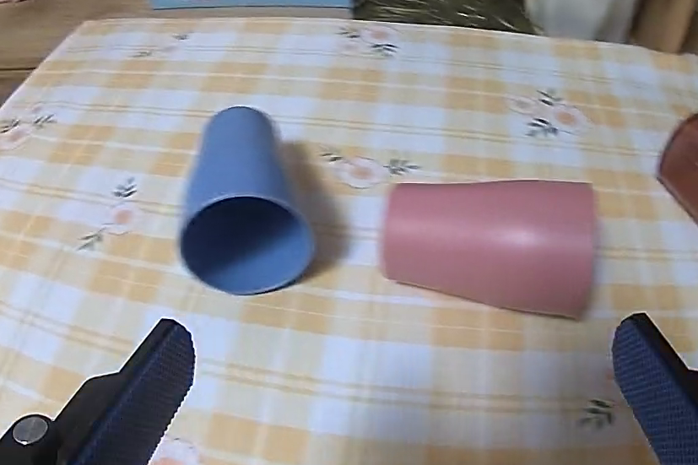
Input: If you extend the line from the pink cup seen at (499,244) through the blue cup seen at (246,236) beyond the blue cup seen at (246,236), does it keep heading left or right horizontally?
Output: left
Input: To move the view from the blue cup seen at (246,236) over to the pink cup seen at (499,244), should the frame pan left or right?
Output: right
